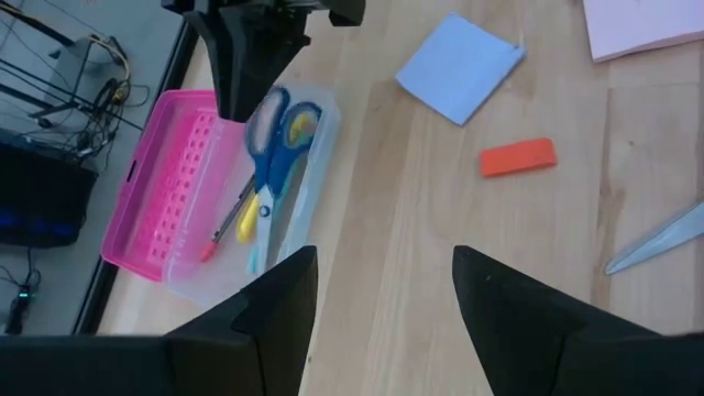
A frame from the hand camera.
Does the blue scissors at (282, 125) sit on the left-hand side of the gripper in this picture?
Yes

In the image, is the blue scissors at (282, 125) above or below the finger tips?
The blue scissors at (282, 125) appears above the finger tips in the image.

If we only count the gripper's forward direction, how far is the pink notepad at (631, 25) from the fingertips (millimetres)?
172 millimetres or so.

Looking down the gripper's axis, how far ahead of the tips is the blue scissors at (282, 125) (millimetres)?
Around 246 millimetres forward.

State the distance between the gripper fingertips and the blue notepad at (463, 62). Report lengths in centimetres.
24.5 centimetres from the fingertips.

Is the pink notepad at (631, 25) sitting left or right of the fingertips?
I'm going with right.

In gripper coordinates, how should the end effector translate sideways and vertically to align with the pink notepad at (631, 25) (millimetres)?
It's 179 millimetres right and 86 millimetres up in the gripper's frame.

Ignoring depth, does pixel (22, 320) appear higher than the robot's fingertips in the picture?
No.

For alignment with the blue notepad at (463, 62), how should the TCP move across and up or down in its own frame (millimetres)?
Aligning the claw with the blue notepad at (463, 62) in the gripper's frame takes 80 millimetres right and 63 millimetres up.

